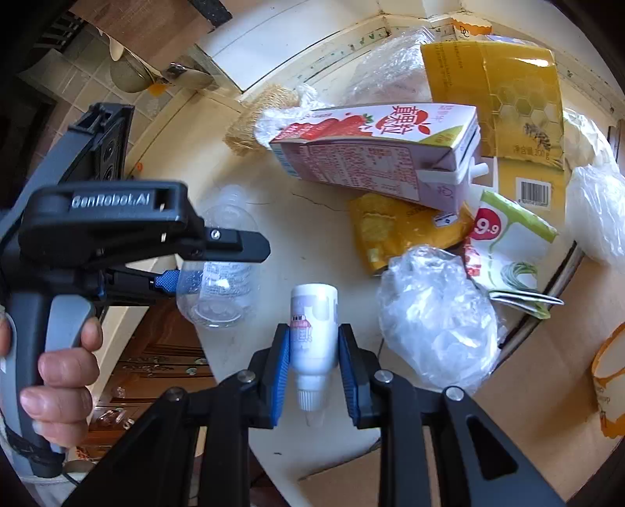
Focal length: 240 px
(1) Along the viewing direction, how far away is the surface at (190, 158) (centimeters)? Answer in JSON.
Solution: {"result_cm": 33.2}
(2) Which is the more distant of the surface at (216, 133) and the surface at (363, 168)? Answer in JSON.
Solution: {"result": "surface at (216, 133)"}
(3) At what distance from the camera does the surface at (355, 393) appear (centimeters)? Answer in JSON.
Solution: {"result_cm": 7.2}
